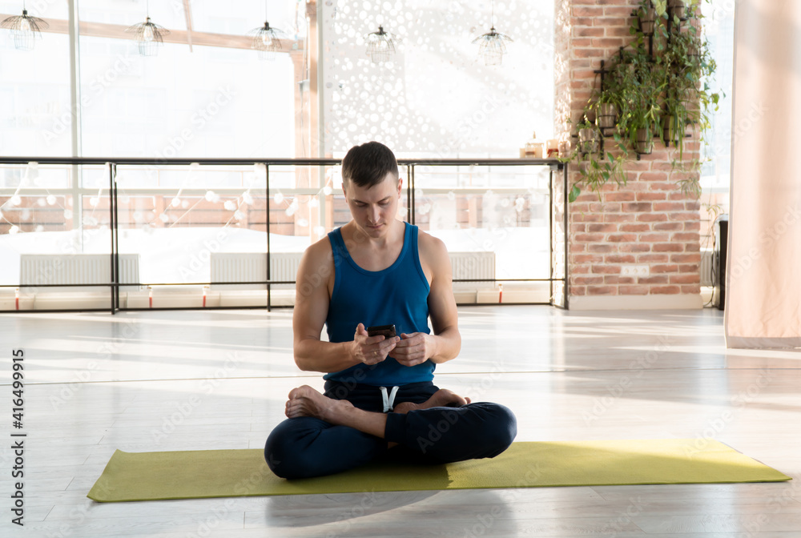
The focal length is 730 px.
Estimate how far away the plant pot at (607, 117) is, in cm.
503.5
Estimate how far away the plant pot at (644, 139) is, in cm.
507.8
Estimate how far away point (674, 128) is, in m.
5.152
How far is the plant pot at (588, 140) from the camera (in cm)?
512.9
